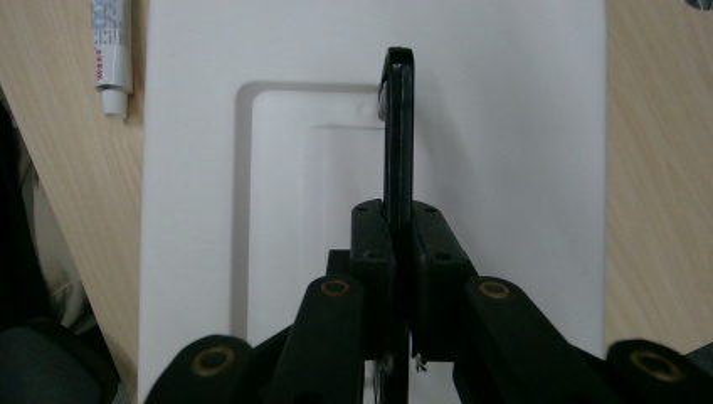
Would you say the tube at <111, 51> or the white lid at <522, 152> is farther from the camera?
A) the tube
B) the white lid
A)
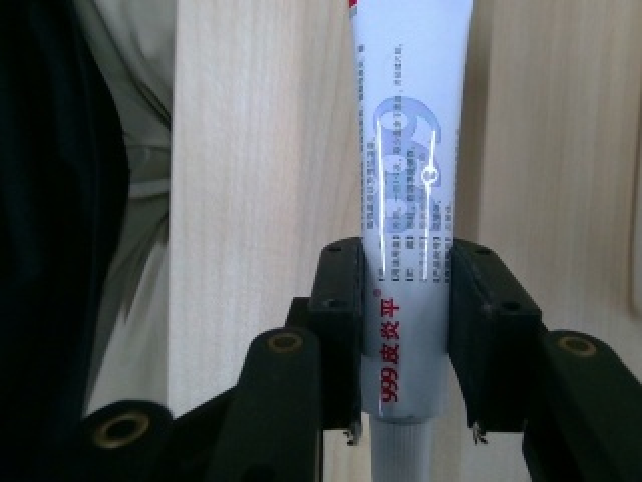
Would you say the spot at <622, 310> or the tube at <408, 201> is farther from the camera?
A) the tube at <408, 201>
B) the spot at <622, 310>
B)
